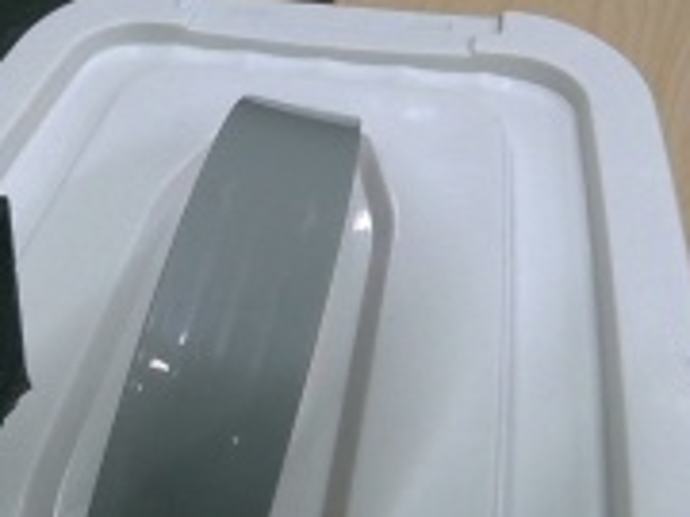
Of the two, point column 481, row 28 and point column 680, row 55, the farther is point column 680, row 55.
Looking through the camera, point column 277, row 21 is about 228 mm away.
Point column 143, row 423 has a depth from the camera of 116 mm.
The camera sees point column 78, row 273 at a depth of 183 mm.
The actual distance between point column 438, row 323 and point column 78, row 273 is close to 80 mm.
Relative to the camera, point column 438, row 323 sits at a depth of 163 mm.
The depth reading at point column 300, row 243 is 128 mm.
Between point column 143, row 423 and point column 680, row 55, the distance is 400 mm.
